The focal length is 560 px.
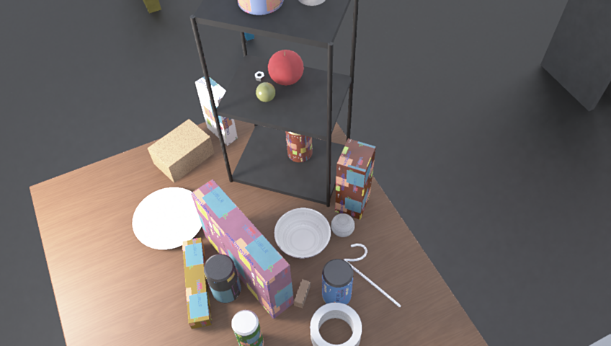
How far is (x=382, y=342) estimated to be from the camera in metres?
1.215

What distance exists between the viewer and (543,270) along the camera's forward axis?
7.142 ft

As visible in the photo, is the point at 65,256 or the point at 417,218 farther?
the point at 417,218

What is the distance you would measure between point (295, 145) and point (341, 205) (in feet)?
0.637

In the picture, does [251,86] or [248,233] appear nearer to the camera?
[248,233]

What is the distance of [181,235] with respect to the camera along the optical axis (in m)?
1.372

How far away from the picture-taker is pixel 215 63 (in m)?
2.885

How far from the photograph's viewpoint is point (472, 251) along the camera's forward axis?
7.319 feet

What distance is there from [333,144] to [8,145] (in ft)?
5.978

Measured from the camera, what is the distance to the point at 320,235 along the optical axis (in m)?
1.359

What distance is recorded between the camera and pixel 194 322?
47.87 inches

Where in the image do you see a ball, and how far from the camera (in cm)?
(342, 225), 132.5 cm

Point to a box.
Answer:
(244, 248)

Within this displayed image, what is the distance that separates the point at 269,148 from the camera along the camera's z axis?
151.2 cm

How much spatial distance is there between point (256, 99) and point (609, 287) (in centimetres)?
164.8

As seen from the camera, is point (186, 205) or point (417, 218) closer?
point (186, 205)

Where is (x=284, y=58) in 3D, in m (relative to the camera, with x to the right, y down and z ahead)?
(-0.045, -0.251, 1.232)

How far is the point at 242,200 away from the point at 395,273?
0.426m

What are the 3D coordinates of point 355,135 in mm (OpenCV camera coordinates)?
(231, -171, 2586)
